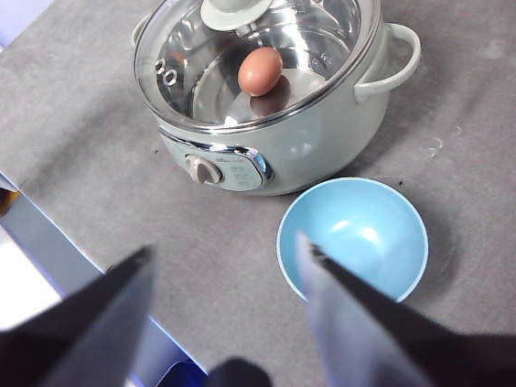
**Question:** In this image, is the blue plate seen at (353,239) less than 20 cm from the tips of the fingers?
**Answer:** no

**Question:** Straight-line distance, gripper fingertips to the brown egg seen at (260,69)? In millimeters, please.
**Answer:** 323 mm

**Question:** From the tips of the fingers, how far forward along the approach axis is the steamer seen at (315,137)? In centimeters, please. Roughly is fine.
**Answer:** 22 cm

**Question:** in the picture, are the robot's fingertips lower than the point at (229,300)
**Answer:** no

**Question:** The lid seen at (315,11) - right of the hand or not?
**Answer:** yes

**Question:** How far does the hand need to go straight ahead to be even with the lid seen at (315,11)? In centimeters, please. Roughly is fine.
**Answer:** 34 cm

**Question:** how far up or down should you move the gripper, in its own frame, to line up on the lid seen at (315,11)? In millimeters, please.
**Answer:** 74 mm up

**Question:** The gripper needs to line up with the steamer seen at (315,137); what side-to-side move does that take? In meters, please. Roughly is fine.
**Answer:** 0.07 m right

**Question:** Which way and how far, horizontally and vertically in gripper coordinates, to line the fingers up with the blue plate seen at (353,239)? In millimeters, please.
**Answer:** 116 mm right, 125 mm down

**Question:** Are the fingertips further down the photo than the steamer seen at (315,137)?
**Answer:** yes

